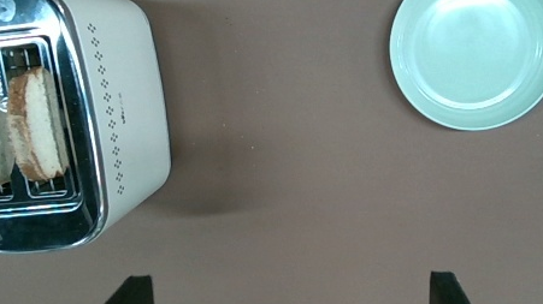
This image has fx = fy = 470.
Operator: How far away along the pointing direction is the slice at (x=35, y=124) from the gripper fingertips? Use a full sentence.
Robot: Along the gripper's pointing direction, the slice at (x=35, y=124) lies ahead of the fingertips by 22.5 cm.
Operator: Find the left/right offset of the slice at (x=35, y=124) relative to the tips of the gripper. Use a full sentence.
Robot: In the left-right direction, the slice at (x=35, y=124) is displaced from the claw by 23.1 cm left.
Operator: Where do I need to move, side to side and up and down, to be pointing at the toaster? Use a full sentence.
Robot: The sideways and vertical offset from the gripper's axis to the toaster is 27.0 cm left and 11.1 cm up.
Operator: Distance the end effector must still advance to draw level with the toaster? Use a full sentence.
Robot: To be level with the toaster, the gripper must still advance 24.7 cm.
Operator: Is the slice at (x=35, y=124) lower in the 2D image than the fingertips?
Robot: No.
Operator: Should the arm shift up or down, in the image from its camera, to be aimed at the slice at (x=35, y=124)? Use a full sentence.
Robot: For pointing at the slice at (x=35, y=124), the required shift in the wrist image is up.
